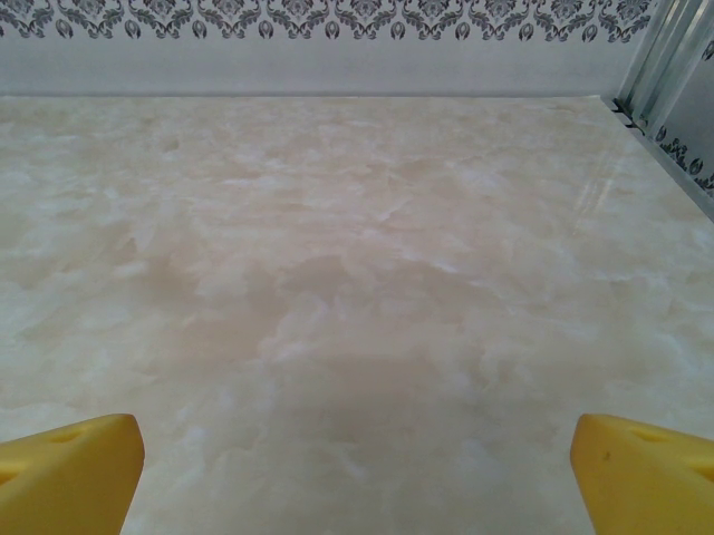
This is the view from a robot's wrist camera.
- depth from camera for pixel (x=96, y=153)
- Roughly 32 cm.
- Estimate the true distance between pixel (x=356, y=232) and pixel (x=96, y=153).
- Roughly 21 cm.
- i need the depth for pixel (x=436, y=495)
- Roughly 16 cm.
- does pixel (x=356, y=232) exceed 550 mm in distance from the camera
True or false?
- False.
